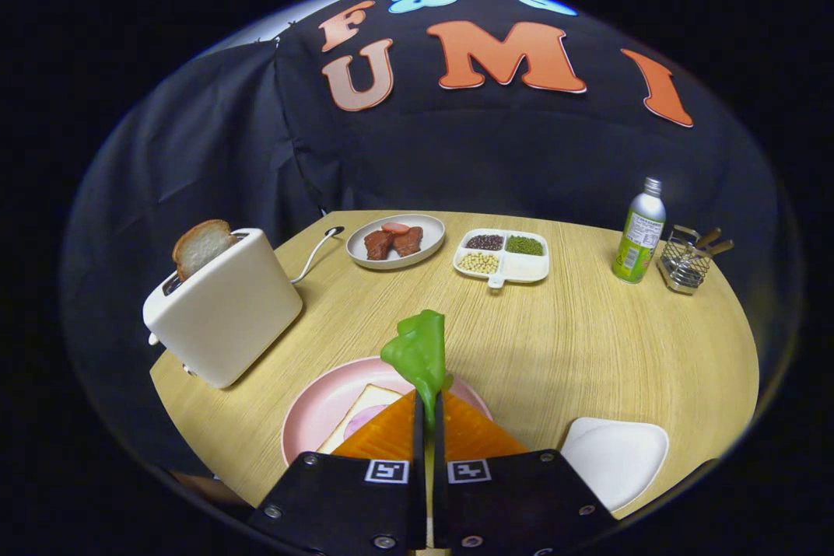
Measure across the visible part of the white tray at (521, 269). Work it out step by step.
Real size ≈ 16.1 cm
Opposite edges: (453, 255), (549, 263)
Size in the image = √((549 - 453)² + (263 - 255)²) = 96 px
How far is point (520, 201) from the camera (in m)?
0.612
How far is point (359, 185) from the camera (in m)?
0.863
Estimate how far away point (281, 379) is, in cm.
27.9
